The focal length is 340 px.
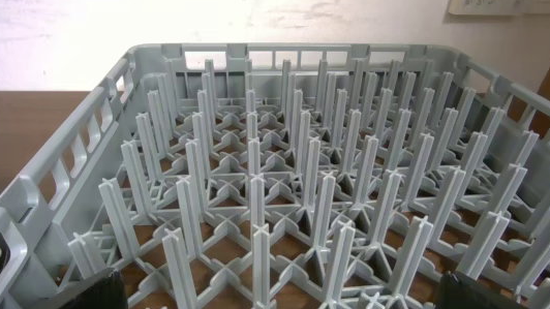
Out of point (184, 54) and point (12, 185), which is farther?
point (184, 54)

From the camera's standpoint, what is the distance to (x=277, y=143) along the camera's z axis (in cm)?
44.3

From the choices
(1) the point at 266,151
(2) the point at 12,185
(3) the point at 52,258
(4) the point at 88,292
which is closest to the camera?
(4) the point at 88,292

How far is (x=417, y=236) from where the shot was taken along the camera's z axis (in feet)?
0.785

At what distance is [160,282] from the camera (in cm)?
26.8

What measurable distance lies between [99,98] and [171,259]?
0.184m

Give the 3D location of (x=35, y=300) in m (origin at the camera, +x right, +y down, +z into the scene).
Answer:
(-0.163, 0.100, 0.227)

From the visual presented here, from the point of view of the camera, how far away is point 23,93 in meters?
0.596

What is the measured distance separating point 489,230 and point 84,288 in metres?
0.248

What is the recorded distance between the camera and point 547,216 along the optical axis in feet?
1.034

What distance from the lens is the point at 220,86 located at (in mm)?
530

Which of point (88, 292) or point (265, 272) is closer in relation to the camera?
point (88, 292)

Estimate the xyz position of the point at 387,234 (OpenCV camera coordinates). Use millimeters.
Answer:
(111, 79, 326)

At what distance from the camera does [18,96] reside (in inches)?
22.97

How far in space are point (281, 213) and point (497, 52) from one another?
0.539 meters

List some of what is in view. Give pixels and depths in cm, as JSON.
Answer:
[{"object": "dishwasher rack", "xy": [295, 176], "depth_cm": 37.4}]

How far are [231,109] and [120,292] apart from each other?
43.3cm

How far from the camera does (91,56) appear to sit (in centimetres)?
57.7
